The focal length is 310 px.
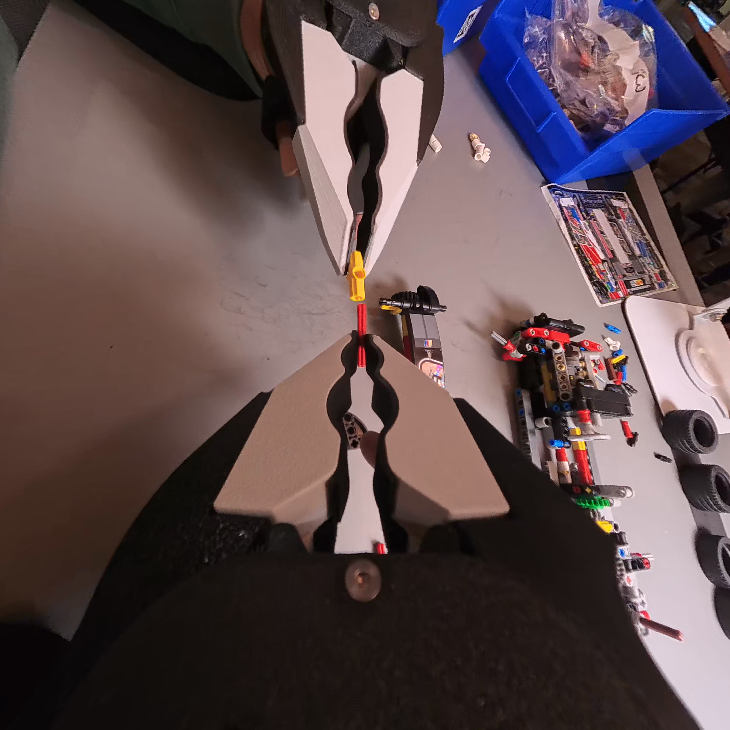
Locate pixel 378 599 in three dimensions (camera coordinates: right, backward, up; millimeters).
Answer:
(2, -48, -36)

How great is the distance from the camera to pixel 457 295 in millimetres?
267

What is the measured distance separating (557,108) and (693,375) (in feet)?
1.12

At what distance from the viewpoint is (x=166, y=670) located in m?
0.04

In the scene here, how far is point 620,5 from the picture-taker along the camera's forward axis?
42.4cm

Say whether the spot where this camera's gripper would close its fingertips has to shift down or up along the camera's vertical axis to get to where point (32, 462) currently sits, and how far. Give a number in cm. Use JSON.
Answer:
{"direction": "down", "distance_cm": 5.8}

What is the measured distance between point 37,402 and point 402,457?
0.18m

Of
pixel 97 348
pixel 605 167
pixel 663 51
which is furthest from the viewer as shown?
pixel 663 51

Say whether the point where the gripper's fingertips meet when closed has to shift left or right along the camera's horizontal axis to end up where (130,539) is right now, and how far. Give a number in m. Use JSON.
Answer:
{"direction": "left", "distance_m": 0.045}

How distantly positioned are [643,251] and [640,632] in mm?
445

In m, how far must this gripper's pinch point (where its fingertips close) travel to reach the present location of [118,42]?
0.28

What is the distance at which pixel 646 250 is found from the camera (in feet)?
1.40

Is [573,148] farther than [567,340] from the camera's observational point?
Yes

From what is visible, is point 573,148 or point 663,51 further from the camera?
point 663,51

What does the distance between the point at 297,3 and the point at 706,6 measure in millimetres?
6358

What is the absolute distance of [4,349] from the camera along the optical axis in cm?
14.6

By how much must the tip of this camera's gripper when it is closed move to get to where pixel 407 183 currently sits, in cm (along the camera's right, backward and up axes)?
(2.2, -0.7, 8.0)

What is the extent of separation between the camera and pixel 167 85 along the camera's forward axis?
0.730 feet

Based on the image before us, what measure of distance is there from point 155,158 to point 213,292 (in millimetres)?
102

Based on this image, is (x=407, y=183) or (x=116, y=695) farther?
(x=407, y=183)

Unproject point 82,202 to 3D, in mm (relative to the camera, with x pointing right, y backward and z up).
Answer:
(-164, -178, 94)

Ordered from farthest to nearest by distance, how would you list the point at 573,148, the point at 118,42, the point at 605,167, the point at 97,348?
1. the point at 605,167
2. the point at 573,148
3. the point at 118,42
4. the point at 97,348

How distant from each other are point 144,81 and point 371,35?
0.18 metres

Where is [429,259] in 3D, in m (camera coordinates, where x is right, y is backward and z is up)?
(0.057, -0.269, 0.093)

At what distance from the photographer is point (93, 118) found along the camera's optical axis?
19.5 centimetres

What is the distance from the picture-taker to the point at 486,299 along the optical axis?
279 mm

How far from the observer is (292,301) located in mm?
209
